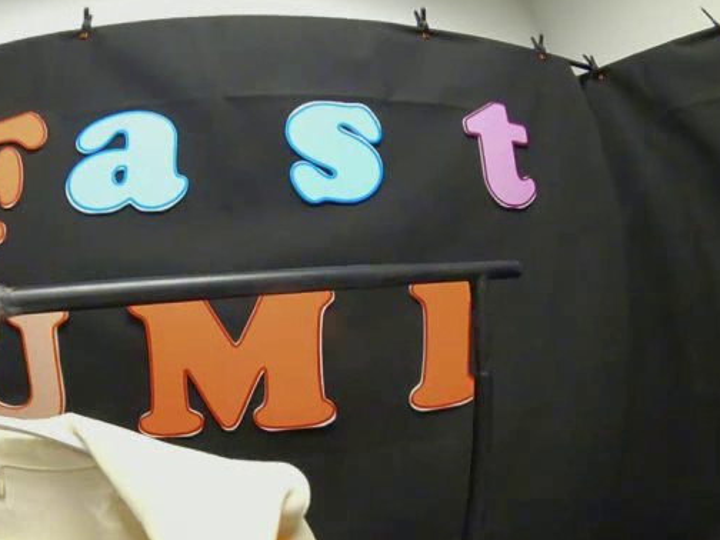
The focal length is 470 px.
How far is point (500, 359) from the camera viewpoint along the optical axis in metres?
0.961

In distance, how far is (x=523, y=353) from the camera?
3.222 feet

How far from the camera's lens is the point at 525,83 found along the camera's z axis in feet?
3.713

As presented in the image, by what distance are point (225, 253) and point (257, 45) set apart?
55.1 centimetres

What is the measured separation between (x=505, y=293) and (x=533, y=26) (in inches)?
59.09

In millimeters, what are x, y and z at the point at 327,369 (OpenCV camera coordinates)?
(-56, 211, 840)

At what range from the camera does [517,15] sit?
1613 millimetres

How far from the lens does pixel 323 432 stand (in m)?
0.822

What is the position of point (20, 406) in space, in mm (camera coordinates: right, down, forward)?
(-629, 289, 649)

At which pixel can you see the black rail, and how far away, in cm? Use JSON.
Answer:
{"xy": [233, 290], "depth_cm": 29.9}

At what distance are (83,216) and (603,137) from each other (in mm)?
1400

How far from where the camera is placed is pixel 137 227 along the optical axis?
762mm

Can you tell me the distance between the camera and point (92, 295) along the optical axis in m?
0.248

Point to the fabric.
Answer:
[220,519]

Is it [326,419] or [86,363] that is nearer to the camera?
[86,363]

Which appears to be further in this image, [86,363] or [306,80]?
[306,80]

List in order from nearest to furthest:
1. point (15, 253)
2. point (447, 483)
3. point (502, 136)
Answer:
point (15, 253), point (447, 483), point (502, 136)

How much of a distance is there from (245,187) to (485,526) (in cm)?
101.7

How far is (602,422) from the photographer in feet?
3.421
